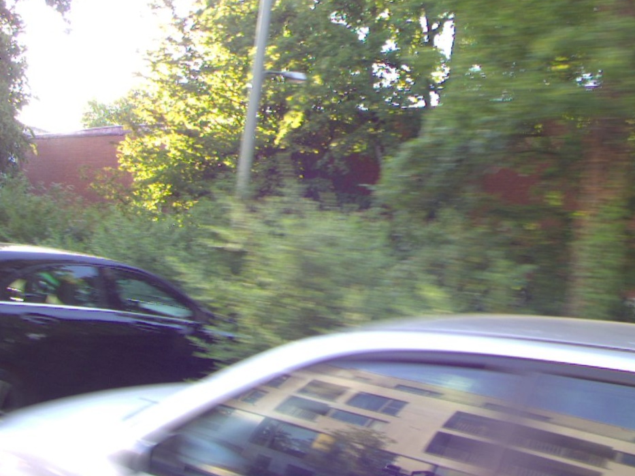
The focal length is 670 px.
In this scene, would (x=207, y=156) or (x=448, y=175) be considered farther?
(x=207, y=156)

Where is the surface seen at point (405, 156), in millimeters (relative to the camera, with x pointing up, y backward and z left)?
(764, -6797, -880)

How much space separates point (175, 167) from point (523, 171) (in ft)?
53.0

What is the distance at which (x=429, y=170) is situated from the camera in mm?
6644

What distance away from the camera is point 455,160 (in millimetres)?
6250

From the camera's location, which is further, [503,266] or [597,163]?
[503,266]

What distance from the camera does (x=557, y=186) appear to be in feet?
26.1

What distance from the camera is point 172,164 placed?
25.6m

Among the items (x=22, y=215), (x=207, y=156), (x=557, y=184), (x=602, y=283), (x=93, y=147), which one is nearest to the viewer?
(x=602, y=283)

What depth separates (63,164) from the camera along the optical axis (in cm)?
4125

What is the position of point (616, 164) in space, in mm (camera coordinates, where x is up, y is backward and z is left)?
(529, -5189, -2281)

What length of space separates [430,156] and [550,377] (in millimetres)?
5138

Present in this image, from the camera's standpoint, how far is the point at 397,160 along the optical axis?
274 inches

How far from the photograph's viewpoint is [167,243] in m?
10.6

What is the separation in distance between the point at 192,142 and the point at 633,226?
57.5 ft

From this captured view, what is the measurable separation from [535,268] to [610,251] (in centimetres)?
142

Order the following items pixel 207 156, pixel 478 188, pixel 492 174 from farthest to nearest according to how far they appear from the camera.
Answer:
1. pixel 207 156
2. pixel 478 188
3. pixel 492 174

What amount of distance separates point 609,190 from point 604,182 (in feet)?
0.23

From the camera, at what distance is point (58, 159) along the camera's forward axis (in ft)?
136

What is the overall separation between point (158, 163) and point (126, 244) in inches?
553

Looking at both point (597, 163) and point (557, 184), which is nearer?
point (597, 163)

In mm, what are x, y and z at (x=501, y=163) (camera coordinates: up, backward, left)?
(585, -5655, -1532)

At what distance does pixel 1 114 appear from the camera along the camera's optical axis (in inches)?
809
